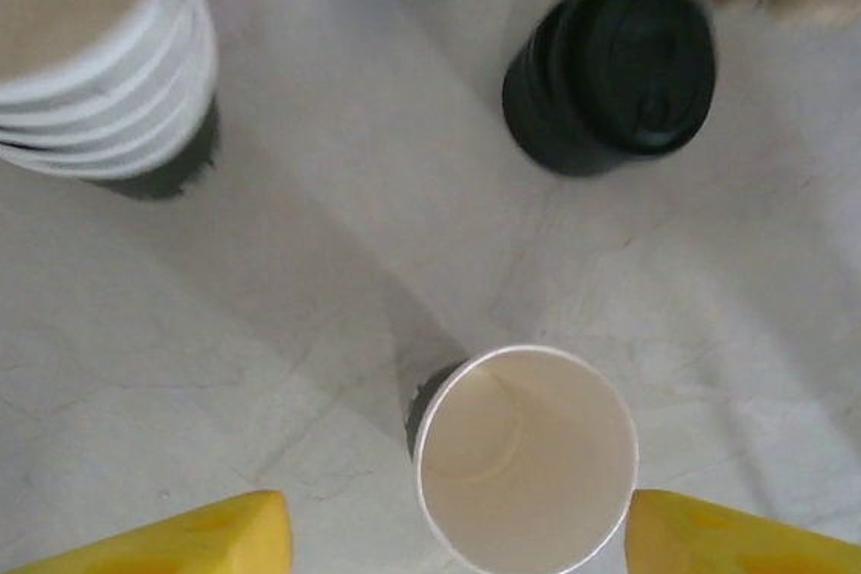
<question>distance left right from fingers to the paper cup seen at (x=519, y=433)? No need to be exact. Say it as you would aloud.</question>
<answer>Right: four centimetres.</answer>
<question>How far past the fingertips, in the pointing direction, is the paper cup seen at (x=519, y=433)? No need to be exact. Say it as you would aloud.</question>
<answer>Nineteen centimetres.</answer>
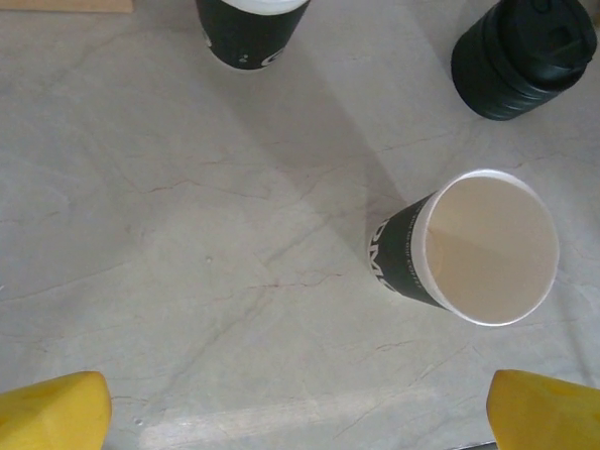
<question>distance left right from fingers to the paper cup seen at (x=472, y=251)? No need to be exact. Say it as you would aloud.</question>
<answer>Right: thirteen centimetres.</answer>
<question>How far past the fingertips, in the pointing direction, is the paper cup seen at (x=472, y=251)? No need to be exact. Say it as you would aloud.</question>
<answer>Nineteen centimetres.</answer>
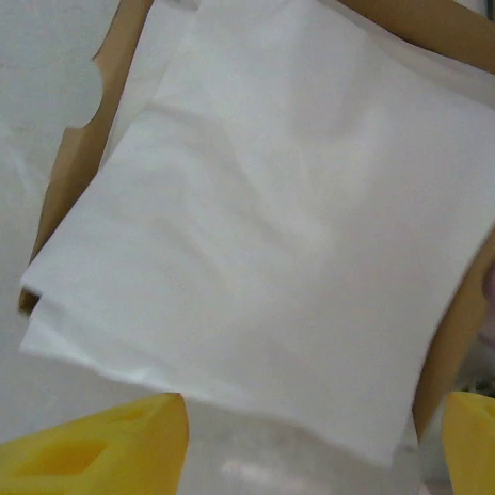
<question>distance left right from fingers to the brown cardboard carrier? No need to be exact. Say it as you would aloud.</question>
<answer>Right: seven centimetres.</answer>
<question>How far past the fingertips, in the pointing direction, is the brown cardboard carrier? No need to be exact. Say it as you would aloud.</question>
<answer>Eighteen centimetres.</answer>
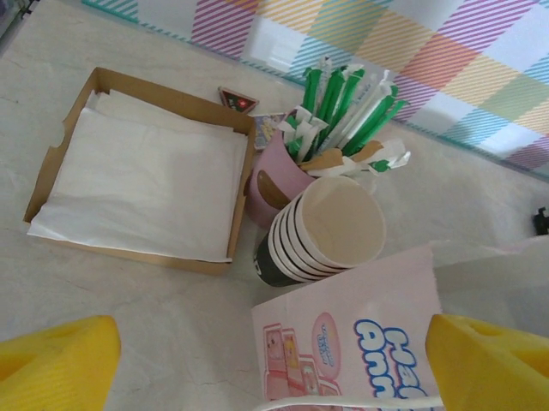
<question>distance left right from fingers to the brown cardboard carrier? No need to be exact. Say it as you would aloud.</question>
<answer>Left: twenty-one centimetres.</answer>
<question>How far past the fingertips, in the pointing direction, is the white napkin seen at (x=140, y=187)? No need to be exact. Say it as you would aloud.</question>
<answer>Twenty-nine centimetres.</answer>
